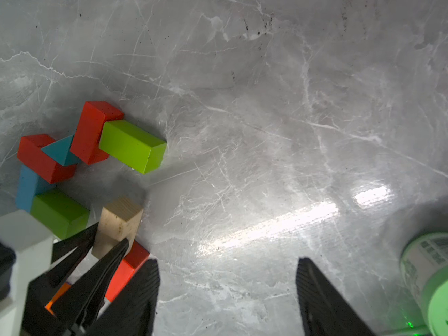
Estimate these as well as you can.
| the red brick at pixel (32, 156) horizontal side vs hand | Left |
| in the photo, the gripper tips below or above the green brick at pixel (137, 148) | Below |
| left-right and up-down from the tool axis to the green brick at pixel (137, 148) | Left: 83 millimeters; down: 20 millimeters |
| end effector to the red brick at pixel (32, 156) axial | 178 millimeters |
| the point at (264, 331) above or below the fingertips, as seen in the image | Below |
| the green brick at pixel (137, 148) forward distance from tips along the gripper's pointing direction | 141 millimeters |
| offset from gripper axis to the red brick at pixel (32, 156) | Left: 228 millimeters; down: 51 millimeters |
